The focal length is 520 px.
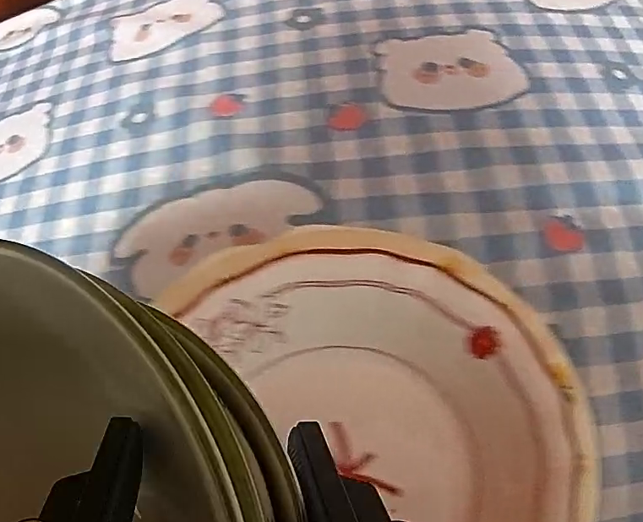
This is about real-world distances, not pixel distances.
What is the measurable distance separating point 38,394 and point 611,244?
0.876 ft

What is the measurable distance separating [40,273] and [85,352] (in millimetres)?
20

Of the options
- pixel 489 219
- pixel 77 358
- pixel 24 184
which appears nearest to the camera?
pixel 77 358

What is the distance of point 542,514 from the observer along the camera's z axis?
0.519 ft

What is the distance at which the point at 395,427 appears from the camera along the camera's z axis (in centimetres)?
19.6

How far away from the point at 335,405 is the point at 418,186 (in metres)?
0.13

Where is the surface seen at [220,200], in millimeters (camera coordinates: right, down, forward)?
(-56, -34, 289)

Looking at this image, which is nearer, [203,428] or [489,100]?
[203,428]

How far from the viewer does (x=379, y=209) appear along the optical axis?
0.27m

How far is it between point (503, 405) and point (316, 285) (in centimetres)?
8.5

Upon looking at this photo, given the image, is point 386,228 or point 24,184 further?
point 24,184

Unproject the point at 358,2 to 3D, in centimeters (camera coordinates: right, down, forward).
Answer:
(3.6, -19.4, 36.2)

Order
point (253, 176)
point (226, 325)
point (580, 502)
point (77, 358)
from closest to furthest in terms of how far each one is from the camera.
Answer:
point (77, 358) < point (580, 502) < point (226, 325) < point (253, 176)

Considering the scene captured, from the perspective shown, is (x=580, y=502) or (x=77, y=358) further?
(x=580, y=502)

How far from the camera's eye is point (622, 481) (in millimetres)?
195

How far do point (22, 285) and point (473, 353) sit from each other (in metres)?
0.15

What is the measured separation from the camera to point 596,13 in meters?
0.34

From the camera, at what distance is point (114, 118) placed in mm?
337

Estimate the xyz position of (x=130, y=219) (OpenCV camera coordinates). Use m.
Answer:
(-0.111, -0.026, 0.293)

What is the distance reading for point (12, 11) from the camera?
447mm

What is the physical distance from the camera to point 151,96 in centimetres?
34.2

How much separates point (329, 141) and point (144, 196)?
0.378 feet

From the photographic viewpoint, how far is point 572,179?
10.59 inches
